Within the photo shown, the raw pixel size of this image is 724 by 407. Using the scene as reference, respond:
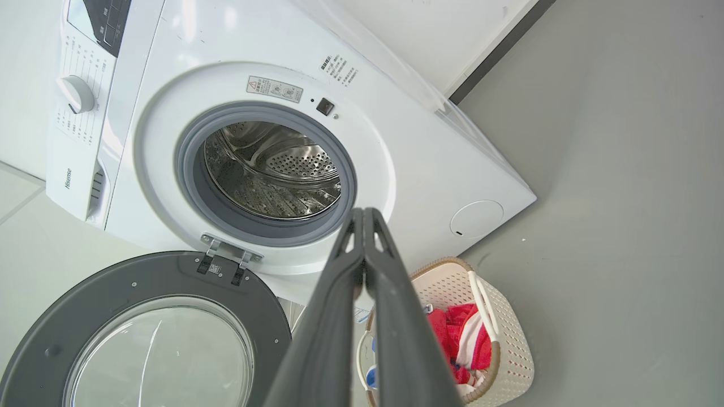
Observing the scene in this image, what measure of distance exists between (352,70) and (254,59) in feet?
0.451

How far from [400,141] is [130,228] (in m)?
0.592

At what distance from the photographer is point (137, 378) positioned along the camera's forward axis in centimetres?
47.1

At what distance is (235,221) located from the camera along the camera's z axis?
2.080 feet

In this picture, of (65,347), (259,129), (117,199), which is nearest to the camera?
(65,347)

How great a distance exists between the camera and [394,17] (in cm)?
86.8

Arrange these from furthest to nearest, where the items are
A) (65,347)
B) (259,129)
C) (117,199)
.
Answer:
(259,129), (117,199), (65,347)

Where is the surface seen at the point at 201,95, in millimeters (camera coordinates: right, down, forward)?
(-244, -163, 428)

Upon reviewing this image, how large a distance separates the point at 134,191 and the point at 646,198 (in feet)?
2.997

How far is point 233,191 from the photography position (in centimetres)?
70.1

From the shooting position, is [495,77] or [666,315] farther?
[495,77]

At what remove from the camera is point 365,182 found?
21.50 inches

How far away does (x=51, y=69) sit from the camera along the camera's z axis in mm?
405

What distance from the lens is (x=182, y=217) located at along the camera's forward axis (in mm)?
598

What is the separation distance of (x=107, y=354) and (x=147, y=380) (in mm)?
82

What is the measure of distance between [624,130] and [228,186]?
85.9cm

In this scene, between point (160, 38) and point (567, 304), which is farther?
point (567, 304)

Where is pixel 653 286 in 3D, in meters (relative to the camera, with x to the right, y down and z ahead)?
(0.431, 0.126, 0.384)

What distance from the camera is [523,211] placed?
2.035ft

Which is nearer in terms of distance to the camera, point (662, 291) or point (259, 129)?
point (662, 291)

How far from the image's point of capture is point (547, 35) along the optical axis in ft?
2.639

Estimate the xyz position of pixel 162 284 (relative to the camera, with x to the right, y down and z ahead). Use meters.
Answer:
(-0.387, 0.166, 0.544)

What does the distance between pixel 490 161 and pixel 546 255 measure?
220 millimetres
